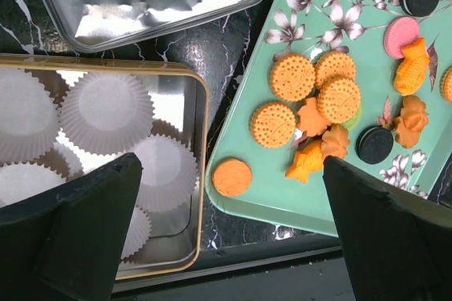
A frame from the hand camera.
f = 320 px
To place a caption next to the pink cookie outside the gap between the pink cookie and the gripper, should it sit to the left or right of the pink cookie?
Right.
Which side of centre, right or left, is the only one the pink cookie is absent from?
Left.
